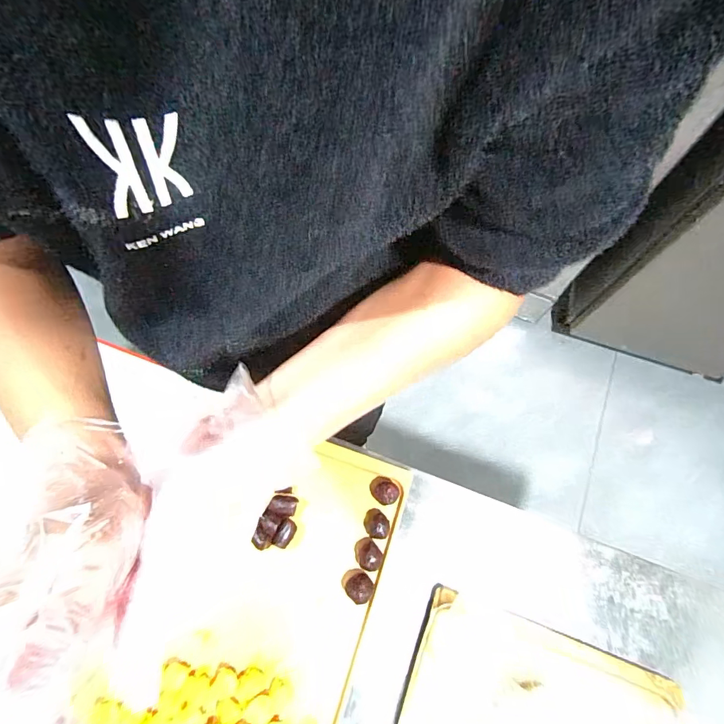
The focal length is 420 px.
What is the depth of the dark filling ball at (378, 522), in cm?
55.0
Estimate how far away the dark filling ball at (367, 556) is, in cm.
53.2
